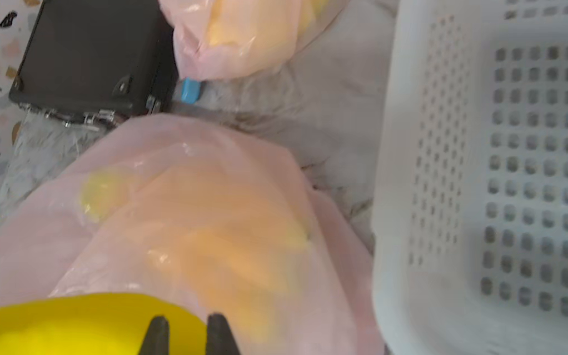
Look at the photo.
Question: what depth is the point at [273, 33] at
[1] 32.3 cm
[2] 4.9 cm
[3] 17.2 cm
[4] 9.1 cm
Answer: [1]

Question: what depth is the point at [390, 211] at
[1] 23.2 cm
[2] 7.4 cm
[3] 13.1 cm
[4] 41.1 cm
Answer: [1]

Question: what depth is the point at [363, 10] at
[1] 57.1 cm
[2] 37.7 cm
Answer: [2]

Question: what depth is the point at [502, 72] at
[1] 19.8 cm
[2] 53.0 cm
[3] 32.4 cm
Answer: [3]

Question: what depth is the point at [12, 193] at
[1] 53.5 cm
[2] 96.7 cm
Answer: [1]

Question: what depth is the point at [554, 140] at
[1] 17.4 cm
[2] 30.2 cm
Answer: [2]

